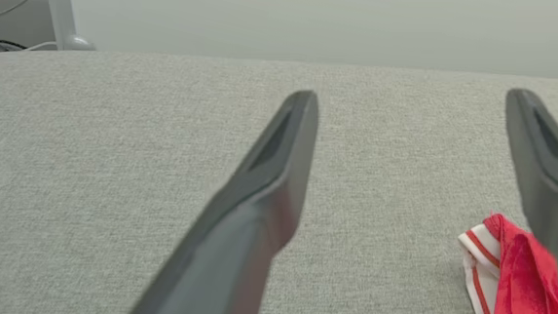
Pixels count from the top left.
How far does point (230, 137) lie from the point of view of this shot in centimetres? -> About 36.3 cm from the camera.
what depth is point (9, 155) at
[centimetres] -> It's roughly 35.3 cm from the lens.
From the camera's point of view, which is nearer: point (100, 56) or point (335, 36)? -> Point (100, 56), I think.
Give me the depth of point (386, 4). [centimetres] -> About 66.3 cm.
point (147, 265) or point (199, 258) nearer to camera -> Point (199, 258), I think.
